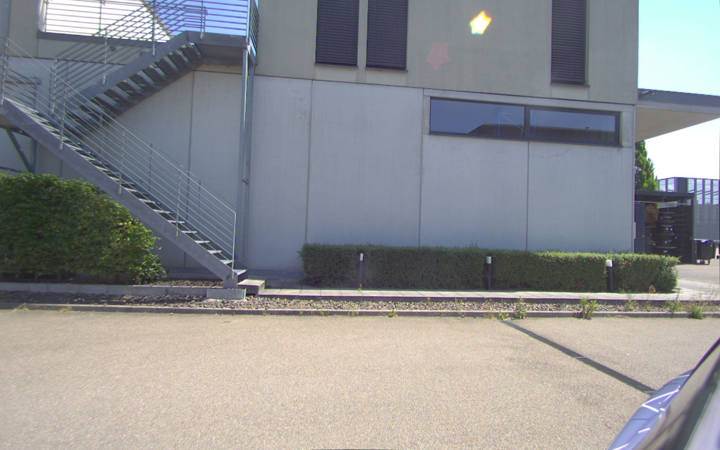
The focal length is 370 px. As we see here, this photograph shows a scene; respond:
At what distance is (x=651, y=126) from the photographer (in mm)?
12071

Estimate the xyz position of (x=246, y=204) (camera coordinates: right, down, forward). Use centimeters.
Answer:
(-259, -38, 887)

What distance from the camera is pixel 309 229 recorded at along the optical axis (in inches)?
363

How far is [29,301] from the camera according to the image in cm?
612

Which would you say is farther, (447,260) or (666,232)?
(666,232)

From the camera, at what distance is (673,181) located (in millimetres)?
50207

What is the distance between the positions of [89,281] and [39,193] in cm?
178

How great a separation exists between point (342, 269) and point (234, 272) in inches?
90.3

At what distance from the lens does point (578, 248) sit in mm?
9831

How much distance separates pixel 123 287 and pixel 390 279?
5.13 metres

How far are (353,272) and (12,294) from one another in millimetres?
6052

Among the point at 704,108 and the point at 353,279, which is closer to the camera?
the point at 353,279

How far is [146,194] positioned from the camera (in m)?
7.57

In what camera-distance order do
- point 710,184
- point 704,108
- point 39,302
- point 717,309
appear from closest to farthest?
point 39,302
point 717,309
point 704,108
point 710,184

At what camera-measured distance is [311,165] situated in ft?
30.4

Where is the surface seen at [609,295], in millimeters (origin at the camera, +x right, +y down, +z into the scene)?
(5247, 1483, 7671)

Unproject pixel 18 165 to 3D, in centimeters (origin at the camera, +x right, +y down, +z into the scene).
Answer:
(-780, -122, 861)

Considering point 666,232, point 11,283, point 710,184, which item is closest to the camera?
point 11,283

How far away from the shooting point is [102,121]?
302 inches

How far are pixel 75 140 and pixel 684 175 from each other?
64948 millimetres

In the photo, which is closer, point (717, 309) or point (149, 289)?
point (149, 289)

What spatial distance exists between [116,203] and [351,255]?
4560mm

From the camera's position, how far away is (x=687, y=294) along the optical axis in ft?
26.5
